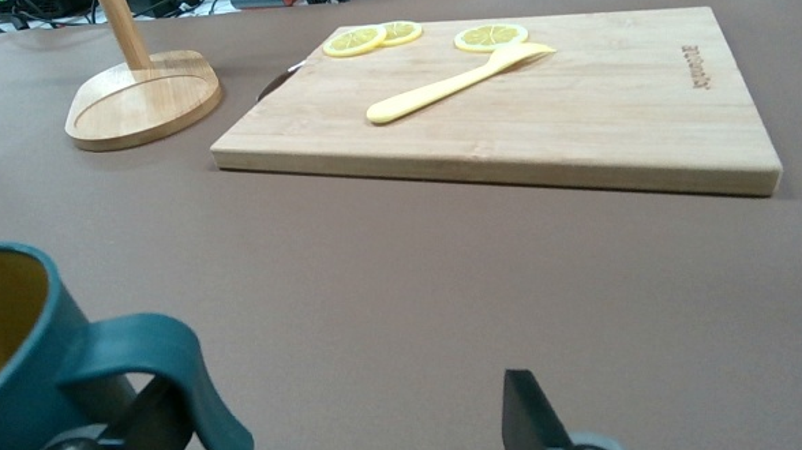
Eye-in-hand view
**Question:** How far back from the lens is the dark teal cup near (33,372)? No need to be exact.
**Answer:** 12 centimetres.

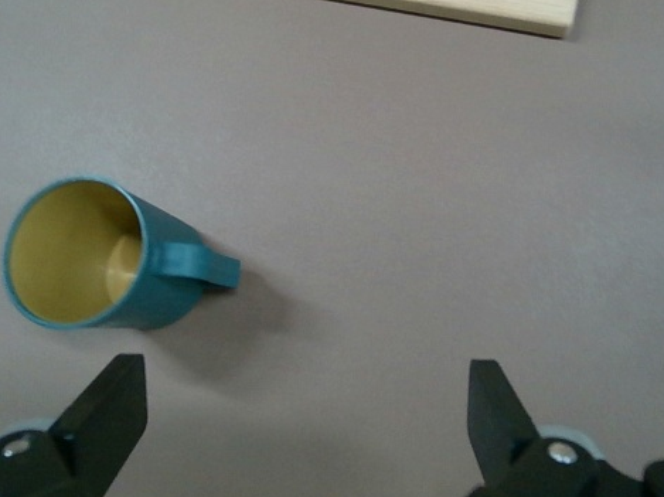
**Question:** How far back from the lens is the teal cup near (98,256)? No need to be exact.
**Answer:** 36 centimetres.

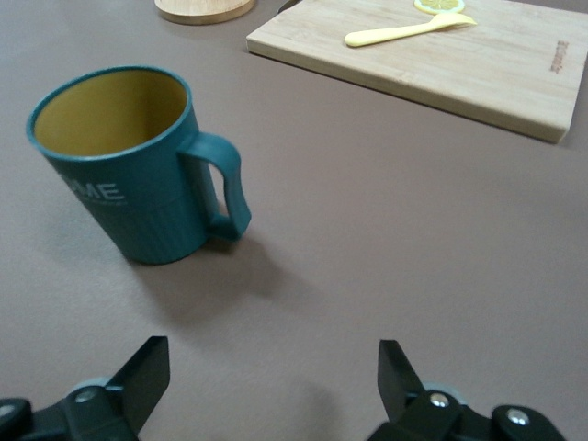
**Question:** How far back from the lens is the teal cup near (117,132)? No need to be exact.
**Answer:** 23 centimetres.

